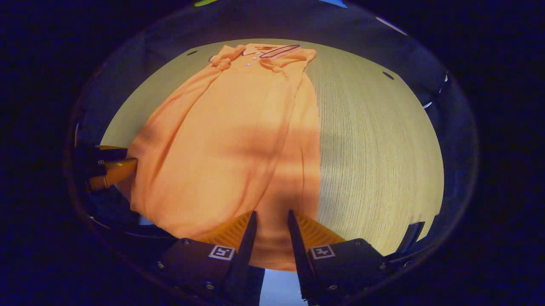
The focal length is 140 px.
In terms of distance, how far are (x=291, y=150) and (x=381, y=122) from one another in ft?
0.622

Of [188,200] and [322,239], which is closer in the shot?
[322,239]

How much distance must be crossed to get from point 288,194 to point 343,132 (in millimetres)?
127

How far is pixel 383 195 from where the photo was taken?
141 mm

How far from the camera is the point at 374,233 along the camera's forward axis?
4.78 inches

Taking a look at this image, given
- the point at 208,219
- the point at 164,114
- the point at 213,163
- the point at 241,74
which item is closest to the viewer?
the point at 208,219

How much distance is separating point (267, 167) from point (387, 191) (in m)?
0.182

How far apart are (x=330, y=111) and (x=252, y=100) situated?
12.4cm

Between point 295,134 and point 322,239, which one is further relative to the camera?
point 295,134

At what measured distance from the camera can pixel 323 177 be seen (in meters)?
0.155

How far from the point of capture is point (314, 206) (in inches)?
5.60

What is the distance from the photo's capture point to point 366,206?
0.139 meters

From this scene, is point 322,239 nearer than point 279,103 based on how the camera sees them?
Yes

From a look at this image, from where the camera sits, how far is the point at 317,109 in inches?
7.54

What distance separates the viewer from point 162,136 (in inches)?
6.61

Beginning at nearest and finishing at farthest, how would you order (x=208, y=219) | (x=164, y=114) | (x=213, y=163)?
(x=208, y=219)
(x=213, y=163)
(x=164, y=114)

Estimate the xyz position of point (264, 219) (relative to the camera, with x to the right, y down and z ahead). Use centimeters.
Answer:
(-1.0, 8.1, 13.8)

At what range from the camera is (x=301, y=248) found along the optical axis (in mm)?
79

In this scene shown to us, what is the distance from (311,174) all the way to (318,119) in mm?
93

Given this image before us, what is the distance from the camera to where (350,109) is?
0.195m

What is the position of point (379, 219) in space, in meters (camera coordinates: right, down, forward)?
(0.150, 0.103, 0.129)

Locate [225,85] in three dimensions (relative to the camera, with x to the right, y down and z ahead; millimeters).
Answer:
(-90, -150, 212)

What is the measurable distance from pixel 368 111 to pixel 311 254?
263 millimetres
